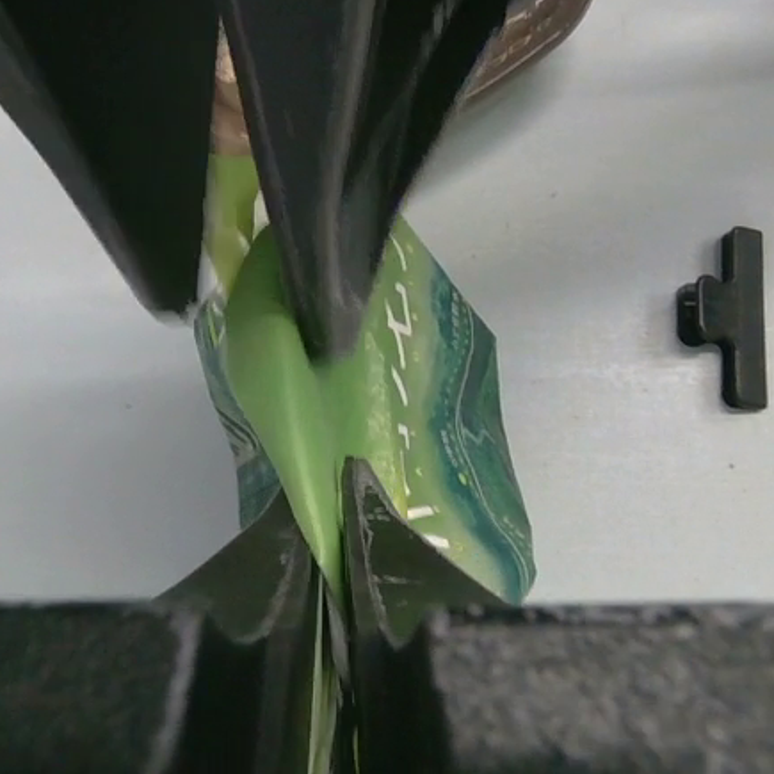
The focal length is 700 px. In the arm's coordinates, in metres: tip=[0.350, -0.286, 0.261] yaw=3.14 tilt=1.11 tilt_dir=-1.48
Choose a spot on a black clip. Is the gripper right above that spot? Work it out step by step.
Black clip: at (717, 310)
Where the gripper would land: (333, 441)
Gap right in the picture: about 0.162 m
Gap up in the picture: about 0.089 m
Picture right, in the arm's axes = (cos(yaw), sin(yaw)) = (cos(3.14), sin(3.14)) = (-1.000, 0.002)
Picture up, in the arm's axes = (-sin(yaw), cos(yaw)) = (-0.002, -1.000)
Move = gap right * picture right + gap up * picture up = 0.162 * (-1.000, 0.002) + 0.089 * (-0.002, -1.000) = (-0.162, -0.089) m
New position = tip + move = (0.350, -0.286) + (-0.162, -0.089) = (0.188, -0.375) m
Distance to move = sqrt((-0.162)^2 + (-0.089)^2) = 0.185 m
Lined up (within 0.02 m)? 0.185 >= 0.02, so no
